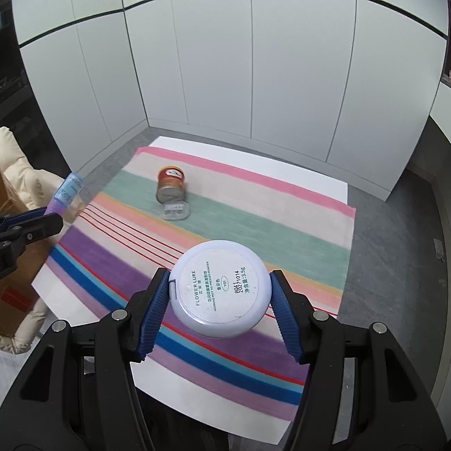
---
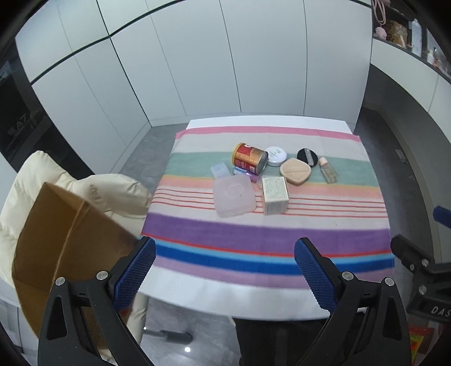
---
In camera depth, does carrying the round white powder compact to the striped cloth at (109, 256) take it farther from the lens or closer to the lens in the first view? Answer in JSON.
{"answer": "farther"}
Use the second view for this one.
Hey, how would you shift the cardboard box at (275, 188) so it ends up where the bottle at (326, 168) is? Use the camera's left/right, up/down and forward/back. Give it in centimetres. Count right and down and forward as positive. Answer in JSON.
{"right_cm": 14.4, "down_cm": -4.7, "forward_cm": 4.8}
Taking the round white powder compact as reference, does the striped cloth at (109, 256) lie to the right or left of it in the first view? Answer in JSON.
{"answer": "left"}
